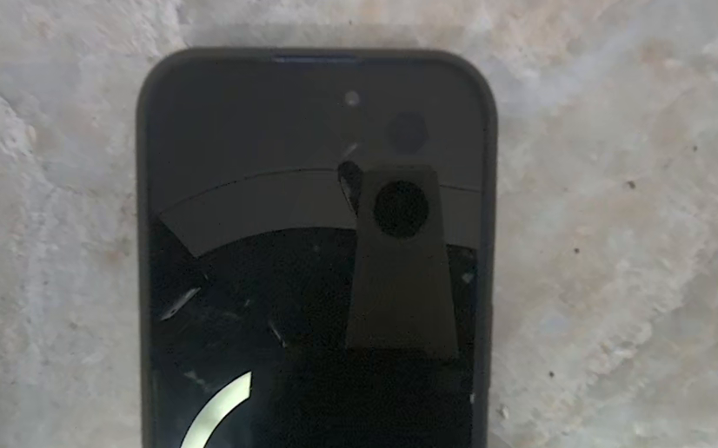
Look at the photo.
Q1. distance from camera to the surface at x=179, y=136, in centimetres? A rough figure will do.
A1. Approx. 13 centimetres.

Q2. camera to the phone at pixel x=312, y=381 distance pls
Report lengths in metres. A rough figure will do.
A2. Approx. 0.13 metres.

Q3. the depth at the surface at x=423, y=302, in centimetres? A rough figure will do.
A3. Approx. 13 centimetres.

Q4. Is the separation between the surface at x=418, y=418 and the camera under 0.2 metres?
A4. Yes.

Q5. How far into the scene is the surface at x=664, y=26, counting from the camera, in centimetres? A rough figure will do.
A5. Approx. 13 centimetres.

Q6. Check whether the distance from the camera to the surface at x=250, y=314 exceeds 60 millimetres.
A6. Yes.

